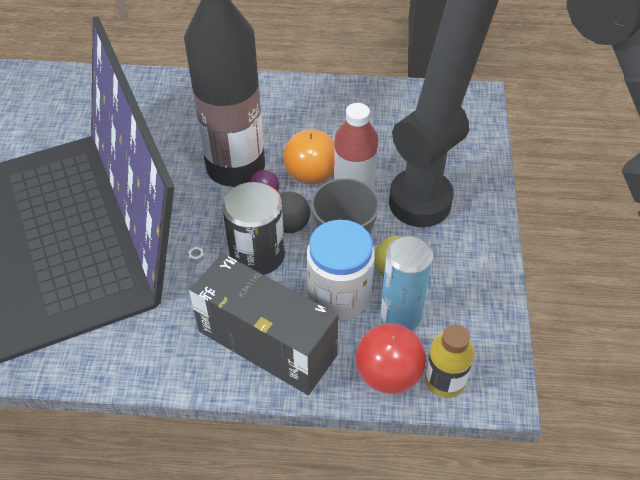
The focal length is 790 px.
Q1. Let me know the depth of the laptop near (84, 222). In millimeters, please.
A1. About 1085 millimeters.

Q2. what depth is the can near (254, 226) at
In millimeters, please.
A2. About 958 millimeters.

Q3. Estimate the camera's range to the bottle near (356, 147). In millimeters, please.
A3. About 1025 millimeters.

Q4. From this vantage point, how far off is the ball near (294, 212), in millimeters?
A4. About 1047 millimeters.

Q5. Out of the point at (323, 137) and the point at (310, 277), which is closer in?
A5. The point at (310, 277).

Q6. The can near (254, 226) to the ball near (294, 212), how far, in millimeters?
A6. About 102 millimeters.

Q7. Which object lies further away from the lens, the point at (142, 108) or the point at (367, 112)?
A7. The point at (142, 108).

Q8. Tell me if the point at (216, 113) is beyond 600 millimeters from the camera.
A8. Yep.

